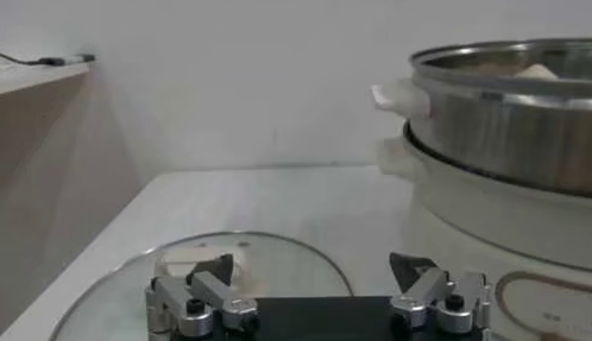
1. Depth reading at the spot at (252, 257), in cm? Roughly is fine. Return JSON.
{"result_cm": 46}
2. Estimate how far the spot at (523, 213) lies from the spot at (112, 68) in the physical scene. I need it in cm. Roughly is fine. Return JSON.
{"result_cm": 67}
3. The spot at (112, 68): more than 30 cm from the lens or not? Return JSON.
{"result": true}
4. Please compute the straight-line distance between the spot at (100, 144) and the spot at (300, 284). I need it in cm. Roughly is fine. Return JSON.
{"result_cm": 53}
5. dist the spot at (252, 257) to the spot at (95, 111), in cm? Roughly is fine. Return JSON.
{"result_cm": 46}
